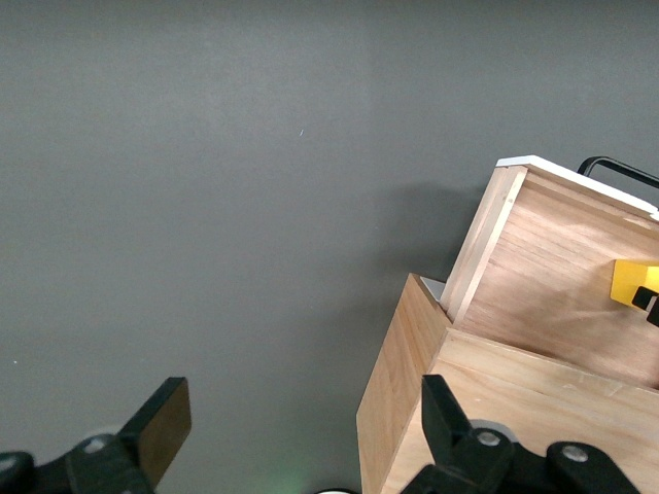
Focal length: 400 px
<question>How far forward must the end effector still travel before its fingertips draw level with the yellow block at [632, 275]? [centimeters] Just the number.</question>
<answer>27.6</answer>
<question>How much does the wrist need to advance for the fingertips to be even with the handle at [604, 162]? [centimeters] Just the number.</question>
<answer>27.8</answer>
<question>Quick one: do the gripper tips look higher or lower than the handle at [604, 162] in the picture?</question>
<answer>lower</answer>
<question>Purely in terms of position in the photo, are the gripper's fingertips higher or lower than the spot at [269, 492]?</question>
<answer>higher</answer>
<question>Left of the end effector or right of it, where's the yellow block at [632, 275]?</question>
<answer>right</answer>
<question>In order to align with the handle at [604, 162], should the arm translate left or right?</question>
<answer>right</answer>
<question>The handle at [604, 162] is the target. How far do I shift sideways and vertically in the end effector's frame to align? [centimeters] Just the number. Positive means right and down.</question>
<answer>(30.5, -13.5)</answer>
